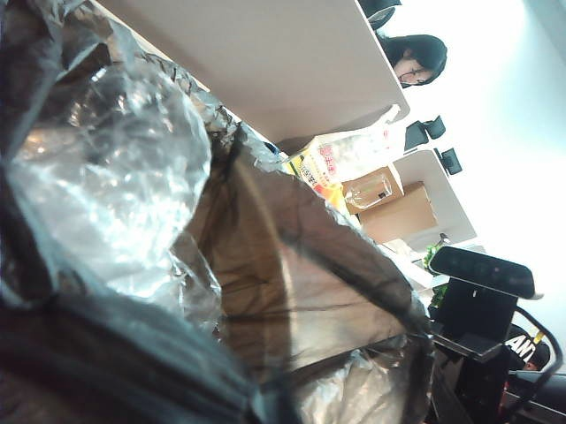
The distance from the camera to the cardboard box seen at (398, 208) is 135 centimeters.
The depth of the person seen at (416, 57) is 188 centimeters.
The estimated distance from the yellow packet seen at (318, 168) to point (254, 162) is 65 centimeters.
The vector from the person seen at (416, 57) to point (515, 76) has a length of 381 centimeters.
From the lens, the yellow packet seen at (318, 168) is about 92 centimeters away.
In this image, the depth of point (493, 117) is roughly 486 centimeters.
